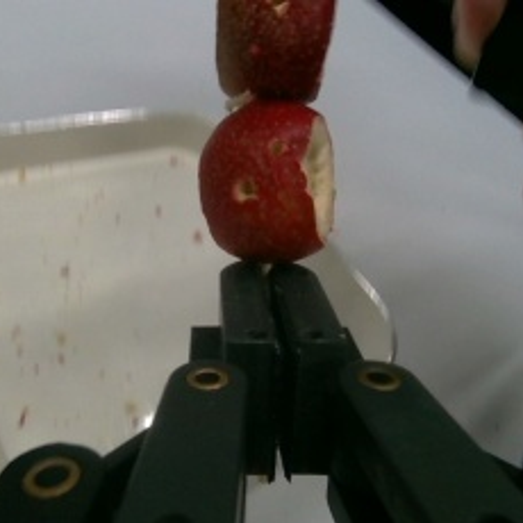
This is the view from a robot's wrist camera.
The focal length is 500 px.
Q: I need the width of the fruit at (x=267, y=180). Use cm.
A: About 2.5 cm, judging by the image.
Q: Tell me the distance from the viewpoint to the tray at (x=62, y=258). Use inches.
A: Roughly 7.0 in.
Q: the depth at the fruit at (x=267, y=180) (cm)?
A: It's 8.8 cm away.
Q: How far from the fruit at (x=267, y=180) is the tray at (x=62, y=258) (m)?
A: approx 0.111 m
